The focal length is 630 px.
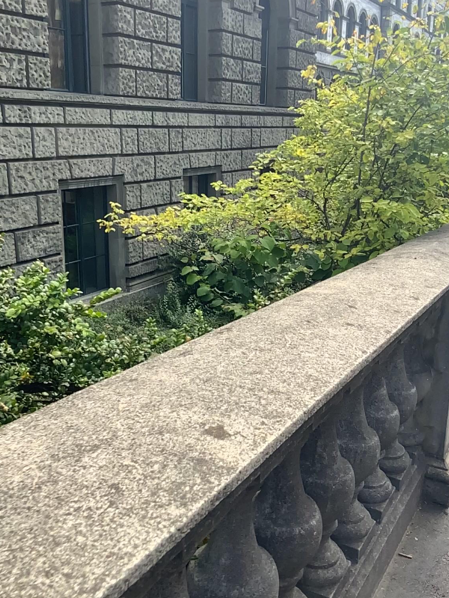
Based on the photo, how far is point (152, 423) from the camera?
907 mm

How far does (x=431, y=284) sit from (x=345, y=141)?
6.55ft

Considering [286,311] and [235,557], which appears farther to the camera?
[286,311]

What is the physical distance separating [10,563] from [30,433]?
0.28m

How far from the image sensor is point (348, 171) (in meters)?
3.77

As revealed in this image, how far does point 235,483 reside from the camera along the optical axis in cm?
80

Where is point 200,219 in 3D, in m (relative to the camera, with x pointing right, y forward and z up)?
(-0.15, 4.01, 0.51)

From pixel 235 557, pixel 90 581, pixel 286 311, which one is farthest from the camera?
pixel 286 311

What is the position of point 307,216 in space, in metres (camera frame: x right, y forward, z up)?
(0.50, 3.79, 0.50)

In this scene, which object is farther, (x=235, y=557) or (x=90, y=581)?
(x=235, y=557)

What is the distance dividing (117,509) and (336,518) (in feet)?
4.21

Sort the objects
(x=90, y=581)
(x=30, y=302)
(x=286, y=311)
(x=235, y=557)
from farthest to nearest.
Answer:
(x=30, y=302), (x=286, y=311), (x=235, y=557), (x=90, y=581)

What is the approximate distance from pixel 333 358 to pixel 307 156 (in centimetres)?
291

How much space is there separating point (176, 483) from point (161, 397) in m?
0.24

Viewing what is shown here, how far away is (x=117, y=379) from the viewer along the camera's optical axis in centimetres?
109

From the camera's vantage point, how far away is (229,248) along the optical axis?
12.5 ft

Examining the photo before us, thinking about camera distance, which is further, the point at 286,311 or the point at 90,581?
the point at 286,311

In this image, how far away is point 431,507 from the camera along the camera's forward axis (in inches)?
108

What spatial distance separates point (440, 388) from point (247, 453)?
7.10 ft

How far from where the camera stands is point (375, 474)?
7.09ft

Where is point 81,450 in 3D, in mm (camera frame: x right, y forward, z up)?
(-182, 815, -193)

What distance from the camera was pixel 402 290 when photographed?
187cm

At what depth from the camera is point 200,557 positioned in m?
1.20
